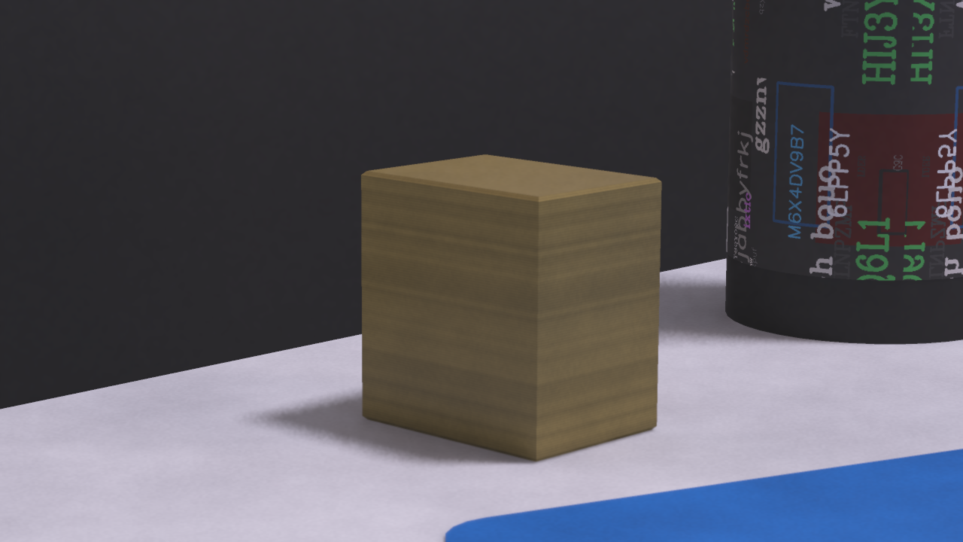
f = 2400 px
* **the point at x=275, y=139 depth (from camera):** 76 centimetres
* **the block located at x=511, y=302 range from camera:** 45 centimetres
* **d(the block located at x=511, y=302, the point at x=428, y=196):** 3 centimetres
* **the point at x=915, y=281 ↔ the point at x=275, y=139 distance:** 27 centimetres
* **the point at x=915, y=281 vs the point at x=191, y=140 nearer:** The point at x=915, y=281
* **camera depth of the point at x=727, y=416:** 49 centimetres
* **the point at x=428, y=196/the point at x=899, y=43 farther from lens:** The point at x=899, y=43
